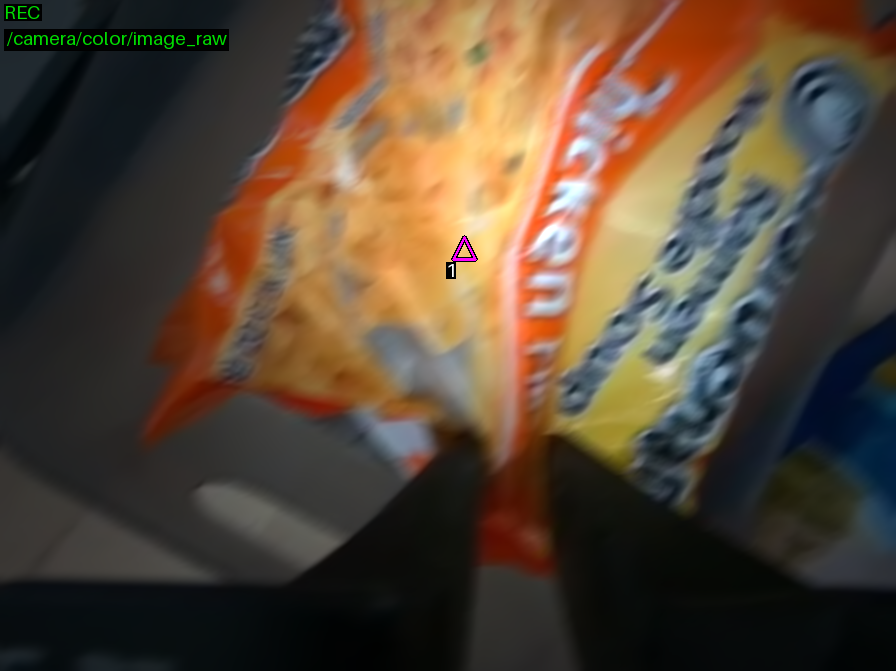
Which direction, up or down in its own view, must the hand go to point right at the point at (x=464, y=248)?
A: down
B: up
B
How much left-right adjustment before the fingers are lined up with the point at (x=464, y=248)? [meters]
Left 0.008 m.
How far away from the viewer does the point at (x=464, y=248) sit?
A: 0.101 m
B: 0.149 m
A
